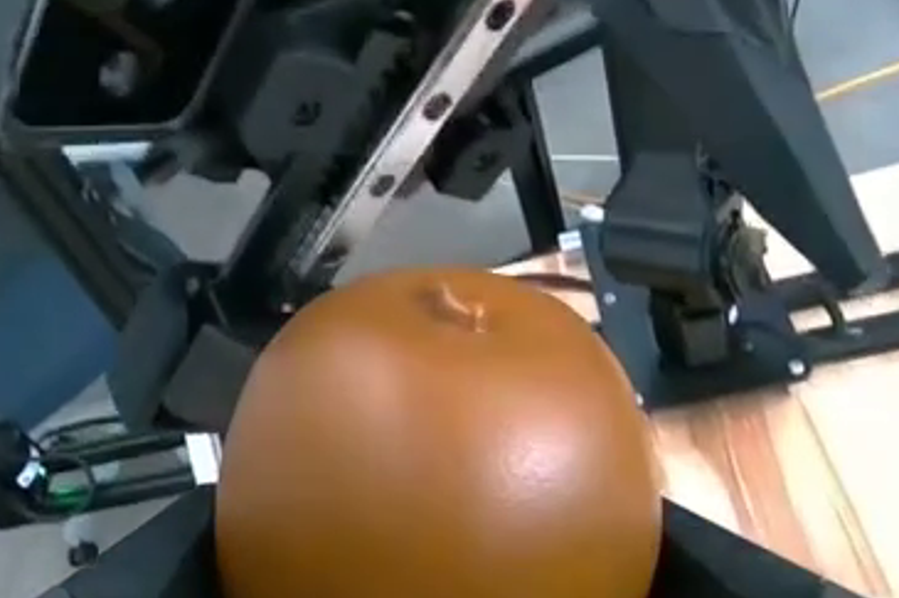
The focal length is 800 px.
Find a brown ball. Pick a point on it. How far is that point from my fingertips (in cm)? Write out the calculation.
Where the fingertips would meet: at (426, 517), depth ≈ 10.9 cm
Brown ball: at (442, 505), depth ≈ 7.2 cm
Ahead = object depth - fingertip depth = 7.2 - 10.9 = -3.7 cm
Right of the fingertips ≈ -0.2 cm
Down from the fingertips ≈ -0.7 cm
Straight-line distance = √(ahead² + right² + down²) = √((-3.7)² + (-0.2)² + (-0.7)²) = 3.8 cm
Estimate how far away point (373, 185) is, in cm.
17.3
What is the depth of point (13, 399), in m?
1.488
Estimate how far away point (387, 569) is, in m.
0.074
